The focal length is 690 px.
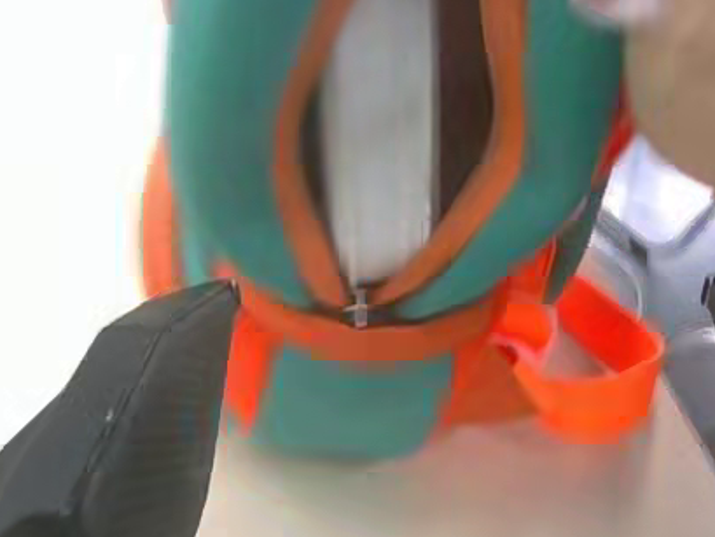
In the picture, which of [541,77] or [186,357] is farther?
[541,77]

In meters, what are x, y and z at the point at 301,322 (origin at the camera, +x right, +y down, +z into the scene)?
(-0.013, 0.013, 0.168)

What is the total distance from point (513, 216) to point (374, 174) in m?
0.03

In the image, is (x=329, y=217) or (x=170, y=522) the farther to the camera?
(x=329, y=217)

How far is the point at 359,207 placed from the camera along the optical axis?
0.470 ft

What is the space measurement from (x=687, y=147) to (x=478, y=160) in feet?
0.13

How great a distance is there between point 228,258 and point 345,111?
0.04m

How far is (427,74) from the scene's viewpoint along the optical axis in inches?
4.94

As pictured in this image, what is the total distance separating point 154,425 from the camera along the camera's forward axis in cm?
7.1

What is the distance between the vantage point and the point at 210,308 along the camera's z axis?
91 mm

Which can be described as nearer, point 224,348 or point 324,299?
point 224,348

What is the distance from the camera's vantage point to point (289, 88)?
0.12 m

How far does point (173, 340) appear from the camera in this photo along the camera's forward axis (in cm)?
7.8

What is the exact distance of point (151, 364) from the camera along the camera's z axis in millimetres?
71

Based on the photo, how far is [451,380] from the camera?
8.08 inches

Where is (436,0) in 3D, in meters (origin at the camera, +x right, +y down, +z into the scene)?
(0.014, -0.047, 0.118)

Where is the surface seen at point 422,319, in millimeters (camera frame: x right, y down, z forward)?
(16, 12, 170)

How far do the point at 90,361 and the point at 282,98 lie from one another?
0.217 ft

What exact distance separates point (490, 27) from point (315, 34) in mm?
31

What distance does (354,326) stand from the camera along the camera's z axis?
16.8cm

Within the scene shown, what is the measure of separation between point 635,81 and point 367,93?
4.8cm
